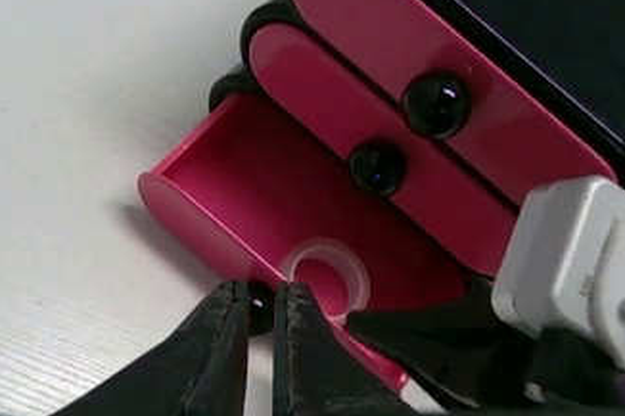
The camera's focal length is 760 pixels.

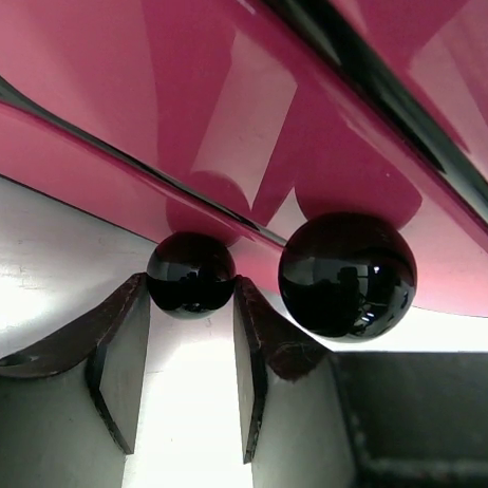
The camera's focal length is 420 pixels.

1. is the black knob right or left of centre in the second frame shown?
Right
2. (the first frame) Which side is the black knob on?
Right
